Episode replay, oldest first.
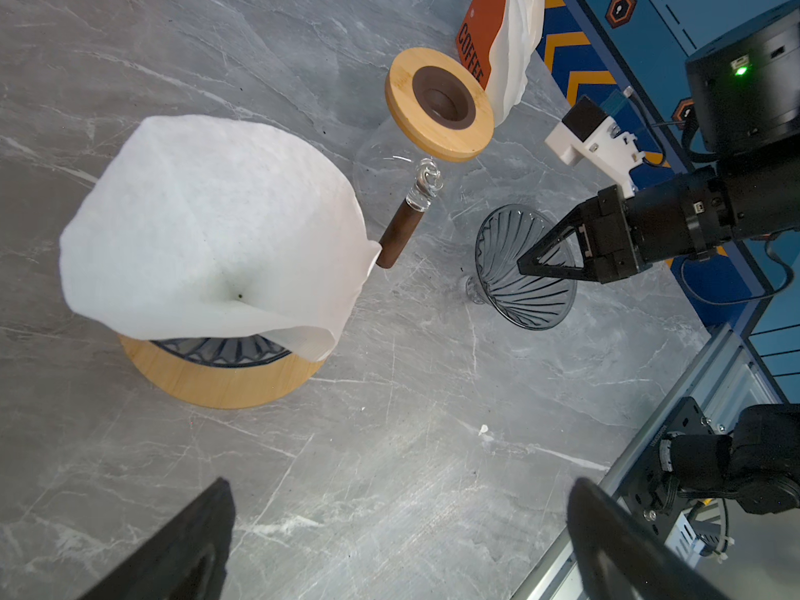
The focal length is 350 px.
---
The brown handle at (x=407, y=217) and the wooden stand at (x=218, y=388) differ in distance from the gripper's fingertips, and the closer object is the wooden stand.
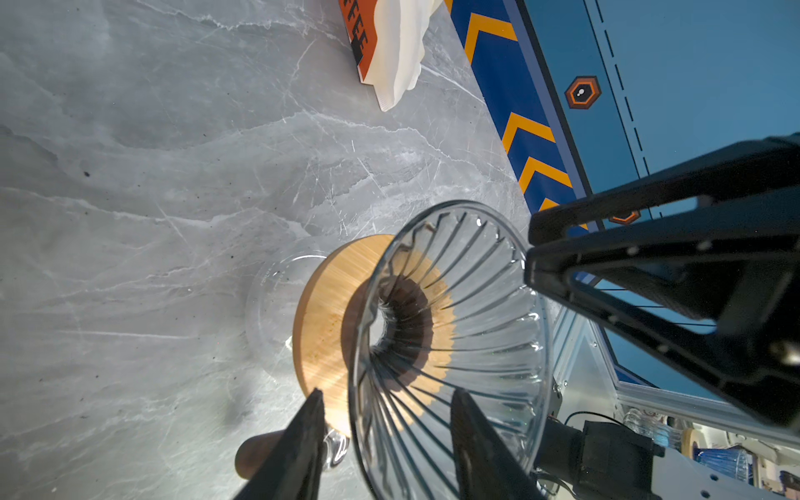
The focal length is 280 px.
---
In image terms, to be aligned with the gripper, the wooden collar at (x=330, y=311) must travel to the right.
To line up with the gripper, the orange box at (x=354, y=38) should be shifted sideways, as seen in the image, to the right.
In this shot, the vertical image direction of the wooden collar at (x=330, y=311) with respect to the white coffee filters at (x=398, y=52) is down.
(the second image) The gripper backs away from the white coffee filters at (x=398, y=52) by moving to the left.
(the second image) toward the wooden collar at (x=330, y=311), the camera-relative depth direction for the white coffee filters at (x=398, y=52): closer
